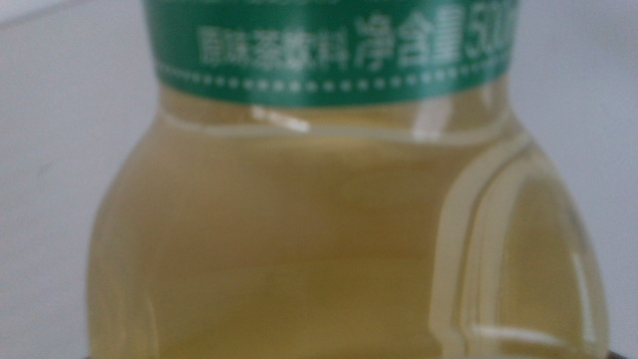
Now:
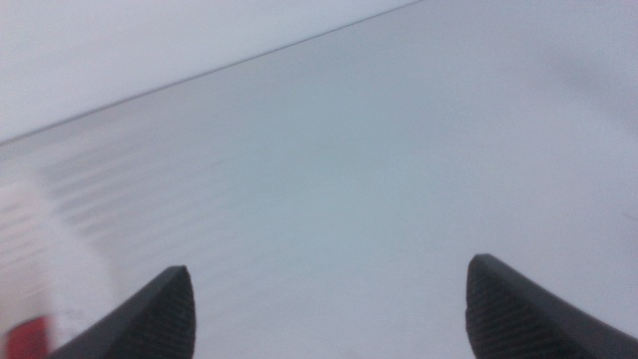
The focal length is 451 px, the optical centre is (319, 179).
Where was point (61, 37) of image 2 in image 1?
out of view
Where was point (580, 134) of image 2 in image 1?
[590, 122]
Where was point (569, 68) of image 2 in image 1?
[578, 14]
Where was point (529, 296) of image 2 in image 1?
on the gripper
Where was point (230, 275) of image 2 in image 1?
out of view
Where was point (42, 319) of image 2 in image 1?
out of view
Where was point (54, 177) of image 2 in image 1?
out of view
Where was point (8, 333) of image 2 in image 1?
out of view
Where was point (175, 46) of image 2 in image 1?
out of view
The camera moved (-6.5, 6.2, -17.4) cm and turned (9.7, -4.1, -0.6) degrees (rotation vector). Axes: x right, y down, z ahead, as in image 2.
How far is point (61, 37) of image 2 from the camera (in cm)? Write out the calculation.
Same point in image 1: out of view, so can't triangulate
Estimated depth ≈ 40.9 cm
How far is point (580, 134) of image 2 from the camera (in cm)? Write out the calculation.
Same point in image 1: (590, 122)
Lens distortion: small
With the camera's turn undone = (590, 122) rotated by (-9.7, 4.1, 0.6) degrees = (634, 201)
Shift in y = 201 − 134 = 67 px
Pixels from centre = 201 − 179 = 22 px
Depth = (focal length × move down − pixels from centre × move ahead) / shift = (451 × 6.2 − 22 × (-17.4)) / 67 = (2796.2 − (-382.8)) / 67 = 3179 / 67 = 47.4 cm
